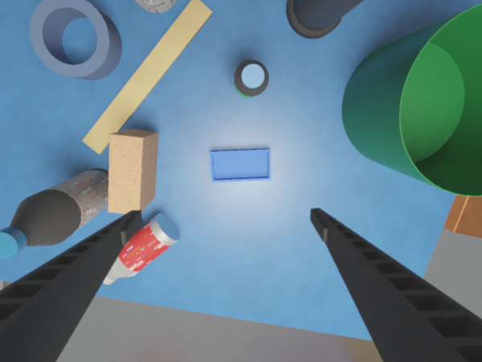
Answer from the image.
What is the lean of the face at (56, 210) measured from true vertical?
Approx. 26°.
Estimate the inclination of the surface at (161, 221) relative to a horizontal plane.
Approx. 89°.
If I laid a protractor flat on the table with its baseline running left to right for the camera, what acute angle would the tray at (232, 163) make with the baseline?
Approx. 2°.
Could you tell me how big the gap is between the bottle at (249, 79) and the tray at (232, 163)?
Approx. 9 centimeters.
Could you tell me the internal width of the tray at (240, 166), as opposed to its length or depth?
Approx. 5 centimeters.
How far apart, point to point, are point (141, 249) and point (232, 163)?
Approx. 21 centimeters.
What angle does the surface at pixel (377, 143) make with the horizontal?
Approx. 89°.
